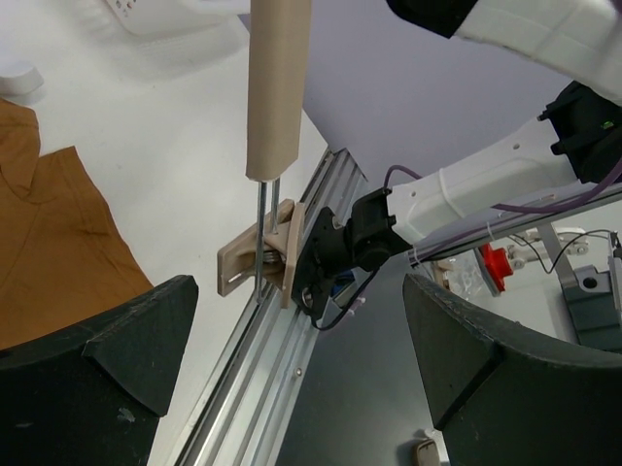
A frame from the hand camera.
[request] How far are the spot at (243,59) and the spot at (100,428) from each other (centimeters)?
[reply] 61.6 cm.
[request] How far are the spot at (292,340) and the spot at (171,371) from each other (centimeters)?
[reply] 36.2 cm.
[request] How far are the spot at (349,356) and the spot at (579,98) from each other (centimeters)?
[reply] 41.9 cm.
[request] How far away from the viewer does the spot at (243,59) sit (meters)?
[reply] 0.601 m.
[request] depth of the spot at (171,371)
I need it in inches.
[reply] 4.8 in.
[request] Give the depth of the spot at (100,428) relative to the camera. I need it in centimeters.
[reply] 8.2 cm.
